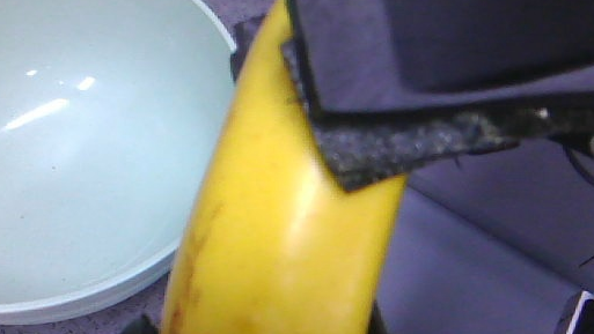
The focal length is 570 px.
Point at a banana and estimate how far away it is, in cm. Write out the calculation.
Position in the image: (273, 281)
Edge pixels: (176, 261), (373, 294)
Size in the image = √((373 - 176)² + (294 - 261)²) = 200 px
Physical size ≈ 3.6 cm
Distance from the camera = focal length · physical size / size in the image = 570 · 3.6 / 200 = 10.3 cm
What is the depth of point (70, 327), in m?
0.30
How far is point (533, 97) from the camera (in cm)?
8.3
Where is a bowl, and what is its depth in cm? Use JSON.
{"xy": [60, 111], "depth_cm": 33.9}
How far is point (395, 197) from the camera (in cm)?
10.6
